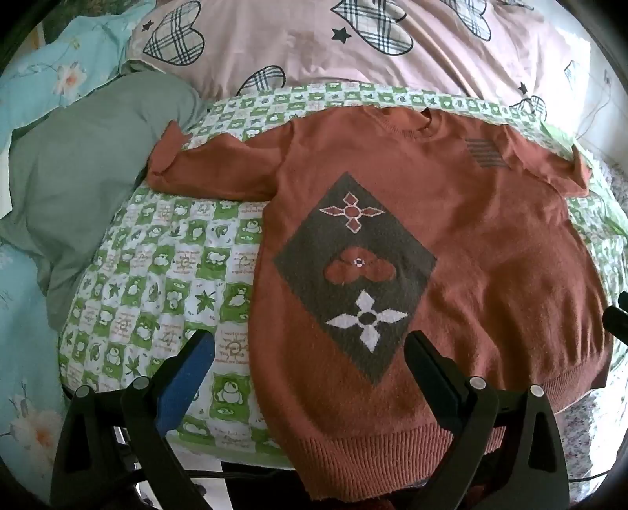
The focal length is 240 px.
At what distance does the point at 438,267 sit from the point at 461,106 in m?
0.51

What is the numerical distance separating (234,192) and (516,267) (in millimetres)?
378

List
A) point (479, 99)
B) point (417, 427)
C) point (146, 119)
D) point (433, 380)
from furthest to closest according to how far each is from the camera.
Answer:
point (479, 99) → point (146, 119) → point (417, 427) → point (433, 380)

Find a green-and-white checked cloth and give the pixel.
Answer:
[157, 283]

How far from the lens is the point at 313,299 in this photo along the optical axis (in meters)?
0.22

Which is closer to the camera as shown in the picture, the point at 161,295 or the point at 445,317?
the point at 445,317

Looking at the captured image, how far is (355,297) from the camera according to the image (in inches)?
8.48

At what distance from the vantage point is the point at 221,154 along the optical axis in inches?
14.01

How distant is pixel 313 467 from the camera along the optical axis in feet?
0.45

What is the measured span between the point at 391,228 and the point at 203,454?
32.0 cm

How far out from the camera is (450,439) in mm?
136

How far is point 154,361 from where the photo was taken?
20.1 centimetres

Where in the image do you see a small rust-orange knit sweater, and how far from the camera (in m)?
(471, 251), 0.235 m

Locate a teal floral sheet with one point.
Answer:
[39, 79]

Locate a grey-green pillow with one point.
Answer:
[86,157]

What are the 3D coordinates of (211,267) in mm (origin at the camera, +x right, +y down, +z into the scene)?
(-110, 3, 260)

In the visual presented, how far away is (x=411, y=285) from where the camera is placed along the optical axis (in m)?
0.22

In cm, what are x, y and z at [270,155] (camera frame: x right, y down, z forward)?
(-5.9, -16.8, 34.3)

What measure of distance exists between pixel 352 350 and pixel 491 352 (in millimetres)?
140

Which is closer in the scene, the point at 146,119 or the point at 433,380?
the point at 433,380

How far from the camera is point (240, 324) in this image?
0.22m
